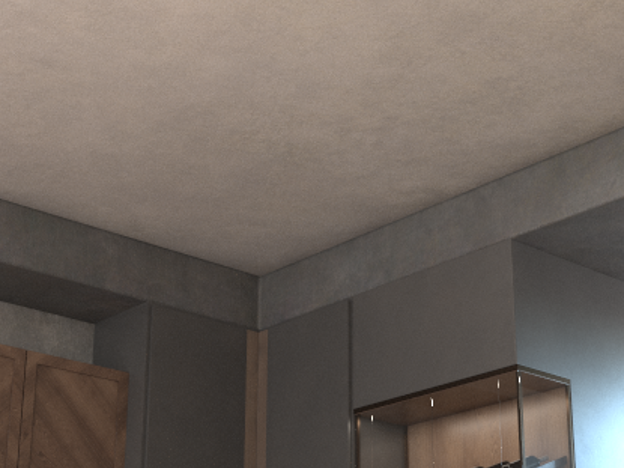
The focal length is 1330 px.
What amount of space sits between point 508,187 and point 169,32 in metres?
1.80

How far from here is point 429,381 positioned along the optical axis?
5.86m

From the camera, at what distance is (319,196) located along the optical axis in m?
6.05

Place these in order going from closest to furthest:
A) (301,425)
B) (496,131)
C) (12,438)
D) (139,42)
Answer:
1. (139,42)
2. (496,131)
3. (12,438)
4. (301,425)

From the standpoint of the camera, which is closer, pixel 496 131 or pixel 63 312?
pixel 496 131

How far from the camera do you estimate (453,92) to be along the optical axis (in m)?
5.14

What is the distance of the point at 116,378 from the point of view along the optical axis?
639 cm

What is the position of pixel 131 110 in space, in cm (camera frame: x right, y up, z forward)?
(-71, 49, 528)

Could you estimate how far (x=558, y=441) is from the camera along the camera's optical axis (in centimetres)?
554

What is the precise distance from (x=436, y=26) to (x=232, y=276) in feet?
8.34

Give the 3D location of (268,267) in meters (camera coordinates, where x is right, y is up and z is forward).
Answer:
(-0.23, -0.17, 6.89)

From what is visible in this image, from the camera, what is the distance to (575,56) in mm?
4882

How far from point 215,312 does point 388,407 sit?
3.83ft

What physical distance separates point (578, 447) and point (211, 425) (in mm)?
1851

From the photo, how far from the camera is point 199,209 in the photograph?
6.20m

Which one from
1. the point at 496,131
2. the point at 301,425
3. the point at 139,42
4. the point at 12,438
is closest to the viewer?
the point at 139,42

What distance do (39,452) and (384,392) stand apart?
5.24 feet

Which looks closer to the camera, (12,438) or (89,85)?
(89,85)

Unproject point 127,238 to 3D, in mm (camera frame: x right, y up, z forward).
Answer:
(-906, -24, 6507)

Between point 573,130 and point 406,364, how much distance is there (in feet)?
4.34

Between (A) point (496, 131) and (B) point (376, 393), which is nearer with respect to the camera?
(A) point (496, 131)

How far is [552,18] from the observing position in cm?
464

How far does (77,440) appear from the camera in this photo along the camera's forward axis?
6153mm
